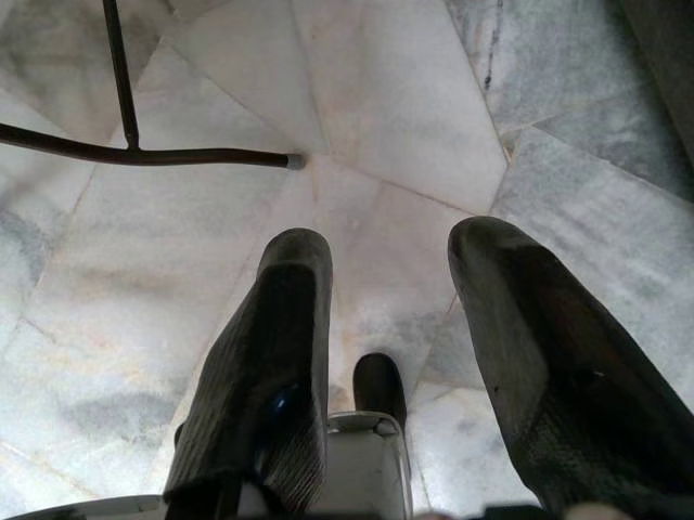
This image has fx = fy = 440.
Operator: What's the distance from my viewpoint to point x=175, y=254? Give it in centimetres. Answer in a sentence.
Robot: Measured from the camera, point x=175, y=254 is 72.1 centimetres away.
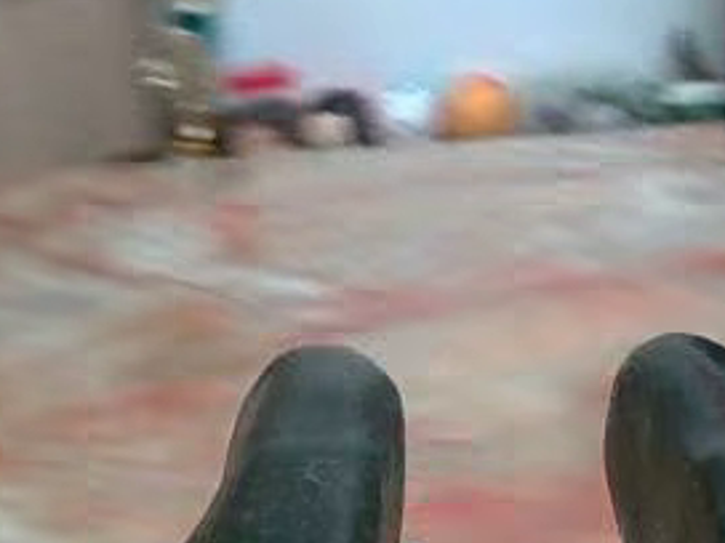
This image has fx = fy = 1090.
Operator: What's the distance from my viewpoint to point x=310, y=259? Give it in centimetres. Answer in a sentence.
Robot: Measured from the camera, point x=310, y=259 is 67.8 centimetres away.
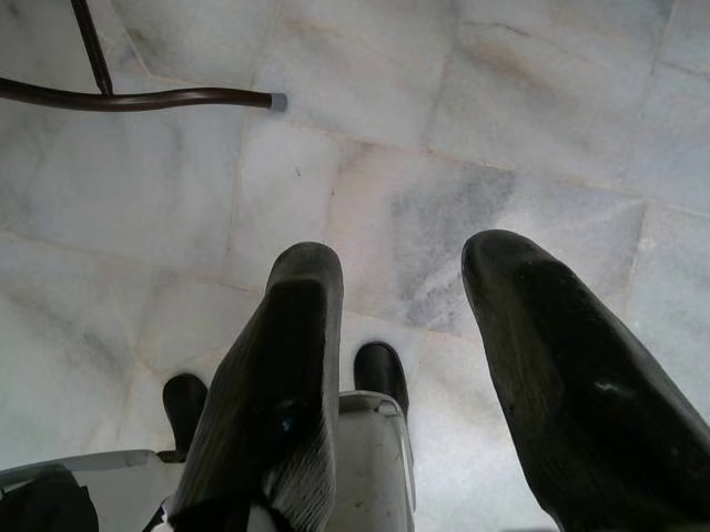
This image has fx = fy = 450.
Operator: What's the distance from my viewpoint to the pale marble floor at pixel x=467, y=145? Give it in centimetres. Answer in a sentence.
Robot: Measured from the camera, the pale marble floor at pixel x=467, y=145 is 66.4 centimetres away.
